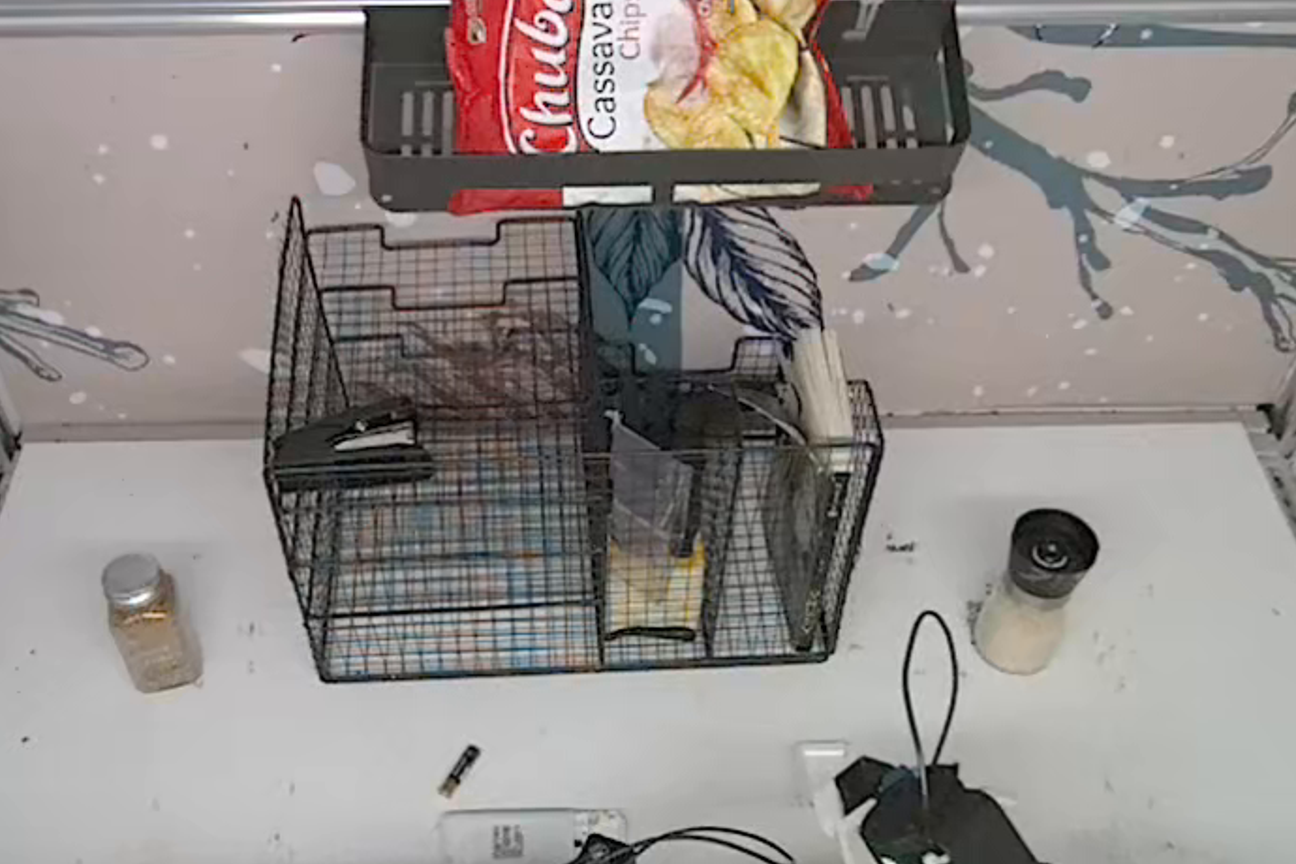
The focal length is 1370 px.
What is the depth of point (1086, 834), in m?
0.979
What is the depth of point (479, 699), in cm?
106.1
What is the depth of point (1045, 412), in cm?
127.8
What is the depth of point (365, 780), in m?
1.015
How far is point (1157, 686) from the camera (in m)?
1.061
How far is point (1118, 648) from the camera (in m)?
1.078
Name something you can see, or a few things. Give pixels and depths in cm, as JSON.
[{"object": "black lid shaker jar", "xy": [1024, 624], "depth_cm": 103.7}, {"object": "brown spice jar", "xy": [145, 607], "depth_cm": 99.2}, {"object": "black wire basket", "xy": [438, 462], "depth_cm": 89.5}, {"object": "black stapler in basket", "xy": [346, 451], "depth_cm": 91.1}]
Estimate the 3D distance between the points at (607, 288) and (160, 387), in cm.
41.4
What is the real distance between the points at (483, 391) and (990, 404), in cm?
47.1
